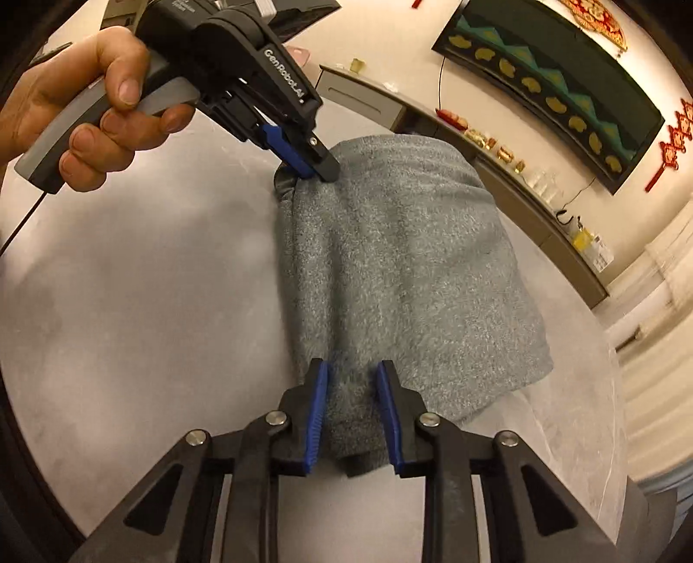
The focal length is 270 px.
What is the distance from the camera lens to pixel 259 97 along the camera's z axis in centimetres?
11.6

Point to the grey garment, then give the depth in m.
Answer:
(402, 269), 0.141 m

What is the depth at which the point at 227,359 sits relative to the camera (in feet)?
0.401

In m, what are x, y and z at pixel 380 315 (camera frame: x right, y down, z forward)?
(0.016, 0.008, 0.128)

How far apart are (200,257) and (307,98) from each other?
0.380ft

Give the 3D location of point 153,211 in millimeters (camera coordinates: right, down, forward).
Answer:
(-143, -63, 153)

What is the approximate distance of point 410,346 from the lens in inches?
4.96

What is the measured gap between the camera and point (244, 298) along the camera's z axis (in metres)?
0.146

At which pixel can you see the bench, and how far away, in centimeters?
(129,303), 11.4 centimeters

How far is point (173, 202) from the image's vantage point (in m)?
0.165

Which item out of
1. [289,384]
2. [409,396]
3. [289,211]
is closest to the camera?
[409,396]

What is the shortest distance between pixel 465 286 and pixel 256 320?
12.2 centimetres

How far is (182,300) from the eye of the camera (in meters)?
0.129

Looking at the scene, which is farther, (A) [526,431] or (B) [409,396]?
(A) [526,431]

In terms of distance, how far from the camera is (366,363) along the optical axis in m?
0.118

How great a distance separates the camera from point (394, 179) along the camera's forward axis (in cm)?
16.2

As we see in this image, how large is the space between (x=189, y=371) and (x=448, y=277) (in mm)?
147

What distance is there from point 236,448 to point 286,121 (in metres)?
0.162

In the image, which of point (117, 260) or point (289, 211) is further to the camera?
point (289, 211)
